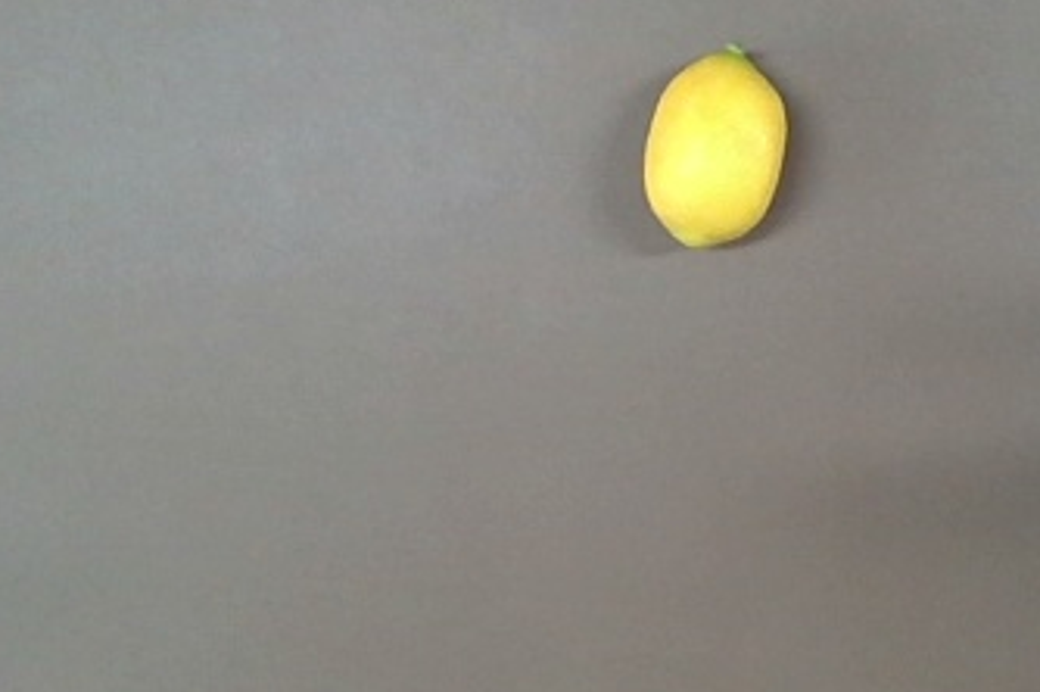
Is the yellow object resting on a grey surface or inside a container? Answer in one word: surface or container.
Surface
How much is the width of the lemon at pixel (x=720, y=148)? A rough figure will do. Say it as you would aloud.
sixty-one millimetres
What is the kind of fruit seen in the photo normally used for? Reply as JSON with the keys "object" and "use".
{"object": "lemon", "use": "flavouring food and drinks"}
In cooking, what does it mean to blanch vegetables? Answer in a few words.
Boil briefly, then cool quickly
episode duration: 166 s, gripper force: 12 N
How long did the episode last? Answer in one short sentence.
The episode lasted 166 seconds.
What size is the lemon at pixel (x=720, y=148) along its longest edge? A rough figure will do. Say it as you would aloud.
ninety-one millimetres
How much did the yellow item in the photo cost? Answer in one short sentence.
I can't tell its price from the photo.
